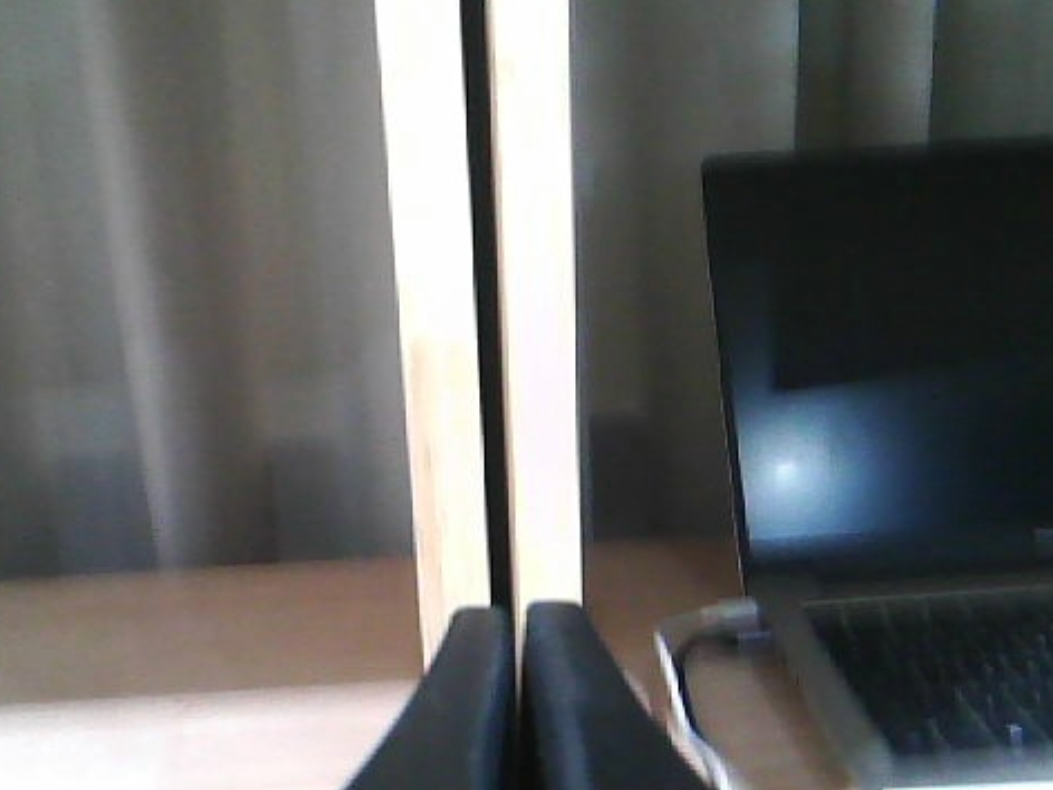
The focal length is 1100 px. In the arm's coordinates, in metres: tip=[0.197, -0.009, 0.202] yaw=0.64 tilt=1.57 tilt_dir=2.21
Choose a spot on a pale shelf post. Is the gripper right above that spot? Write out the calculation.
Pale shelf post: pixel (541, 253)
Going straight down, the gripper lands: below the picture
Gap right in the picture ≈ 0.011 m
Gap up in the picture ≈ 0.160 m
Picture right, in the arm's axes = (cos(yaw), sin(yaw)) = (cos(0.64), sin(0.64)) = (0.802, 0.597)
Picture up, in the arm's axes = (-sin(yaw), cos(yaw)) = (-0.597, 0.802)
Move = gap right · picture right + gap up · picture up = 0.011 · (0.802, 0.597) + 0.160 · (-0.597, 0.802) = (-0.087, 0.135) m
Target = tip + move = (0.197, -0.009) + (-0.087, 0.135) = (0.110, 0.126) m
Length of the move = √((-0.087)² + 0.135²) = 0.161 m
Lined up (within 0.02 m)? 0.161 ≥ 0.02, so no
